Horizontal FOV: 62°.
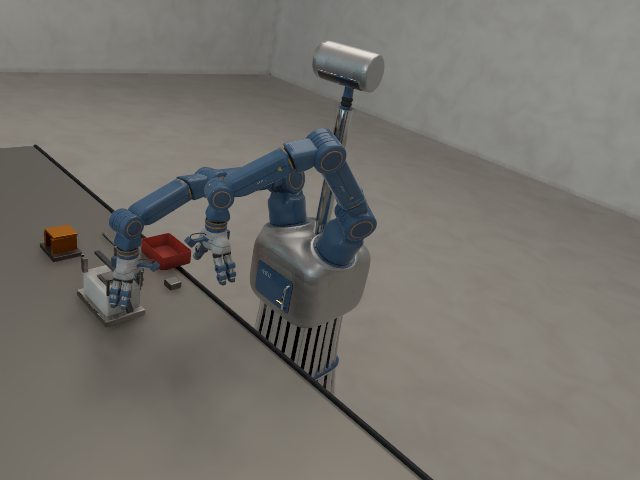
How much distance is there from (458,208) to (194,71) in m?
5.54

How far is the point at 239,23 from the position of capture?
359.70 inches

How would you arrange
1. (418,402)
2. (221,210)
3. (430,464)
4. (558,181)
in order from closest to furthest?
(221,210) → (430,464) → (418,402) → (558,181)

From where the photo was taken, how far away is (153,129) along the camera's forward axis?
5973 mm

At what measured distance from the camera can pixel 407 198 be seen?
5.47 meters

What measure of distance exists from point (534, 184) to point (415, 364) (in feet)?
14.78

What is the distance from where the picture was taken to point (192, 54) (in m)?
8.76

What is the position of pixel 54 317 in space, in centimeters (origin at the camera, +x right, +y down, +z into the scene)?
(-79.0, 23.1, 158.2)

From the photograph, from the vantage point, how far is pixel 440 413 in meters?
2.75

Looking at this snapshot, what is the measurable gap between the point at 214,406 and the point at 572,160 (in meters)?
6.38

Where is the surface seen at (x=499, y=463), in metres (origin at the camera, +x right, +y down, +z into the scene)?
(0.850, 1.058, 2.516)

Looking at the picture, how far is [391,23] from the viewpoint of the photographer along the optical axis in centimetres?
799.0

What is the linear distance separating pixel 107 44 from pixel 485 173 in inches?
222.54

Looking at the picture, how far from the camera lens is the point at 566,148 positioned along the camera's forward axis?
6610 mm

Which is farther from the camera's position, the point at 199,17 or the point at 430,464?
the point at 199,17

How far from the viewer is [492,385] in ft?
9.92

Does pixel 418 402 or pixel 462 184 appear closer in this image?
pixel 418 402

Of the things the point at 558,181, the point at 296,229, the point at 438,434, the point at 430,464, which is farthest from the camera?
the point at 558,181

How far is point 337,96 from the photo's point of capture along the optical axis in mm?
9024

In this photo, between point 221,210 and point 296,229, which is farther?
point 296,229

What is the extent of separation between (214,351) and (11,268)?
0.77m

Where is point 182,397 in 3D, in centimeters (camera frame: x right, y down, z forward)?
(-36.1, 41.3, 139.4)

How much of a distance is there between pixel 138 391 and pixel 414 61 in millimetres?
7381
